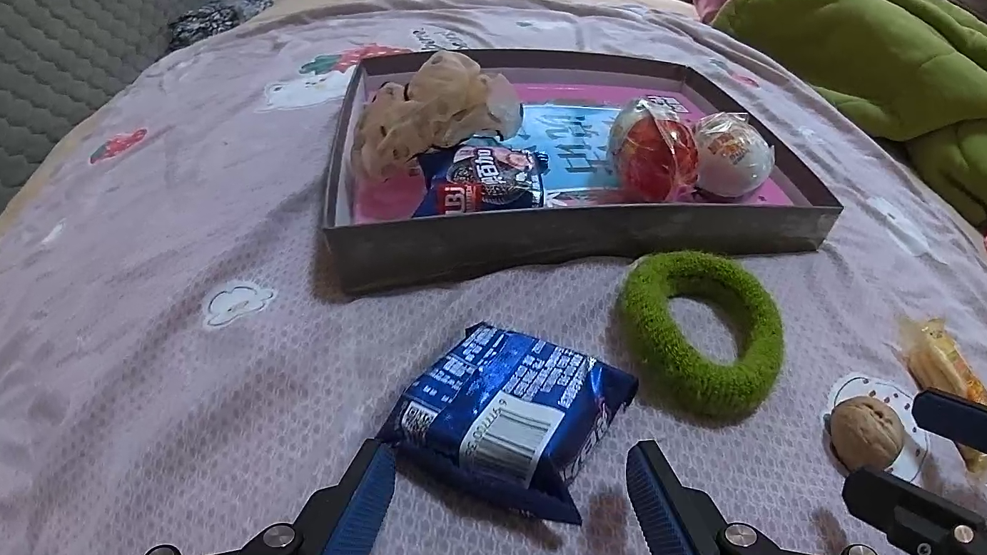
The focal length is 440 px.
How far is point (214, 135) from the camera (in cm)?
26.4
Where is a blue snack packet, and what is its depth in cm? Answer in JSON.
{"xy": [515, 411], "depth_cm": 12.5}
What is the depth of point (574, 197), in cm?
23.3
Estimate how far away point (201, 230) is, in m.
0.19
